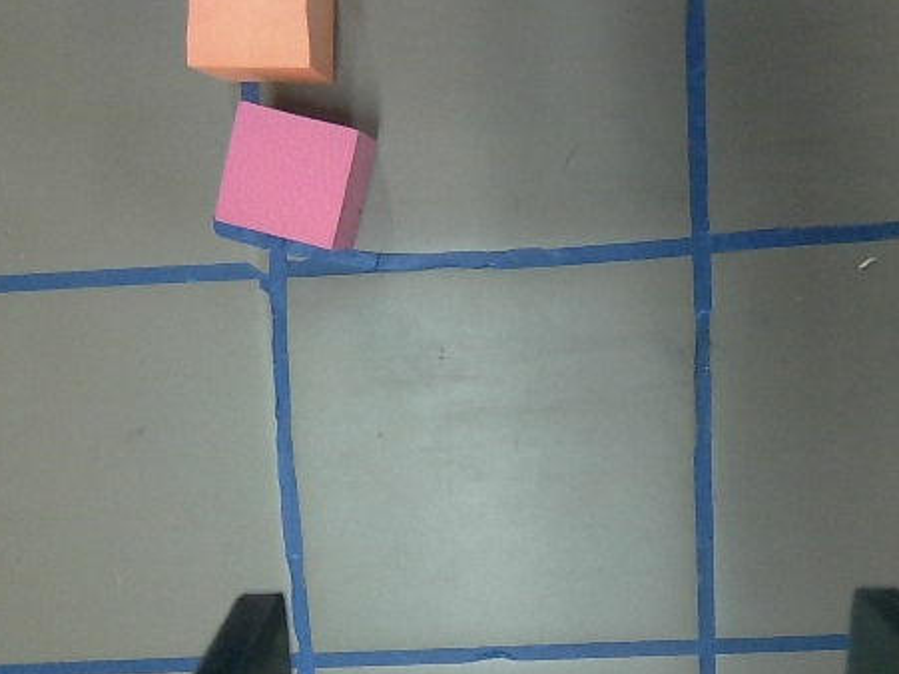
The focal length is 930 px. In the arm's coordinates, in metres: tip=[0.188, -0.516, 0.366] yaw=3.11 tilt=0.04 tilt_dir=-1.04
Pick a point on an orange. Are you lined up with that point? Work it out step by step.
Orange: pixel (262, 4)
Where the gripper would land: (552, 330)
Gap right in the image ≈ -0.135 m
Gap up in the image ≈ 0.163 m
Image right, in the arm's axes = (cos(yaw), sin(yaw)) = (cos(3.11), sin(3.11)) = (-1.000, 0.032)
Image up, in the arm's axes = (-sin(yaw), cos(yaw)) = (-0.032, -1.000)
Move = gap right · image right + gap up · image up = -0.135 · (-1.000, 0.032) + 0.163 · (-0.032, -1.000) = (0.130, -0.167) m
New position = tip + move = (0.188, -0.516) + (0.130, -0.167) = (0.318, -0.683) m
Length of the move = √(0.130² + (-0.167)²) = 0.212 m
Lined up (within 0.02 m)? 0.212 ≥ 0.02, so no
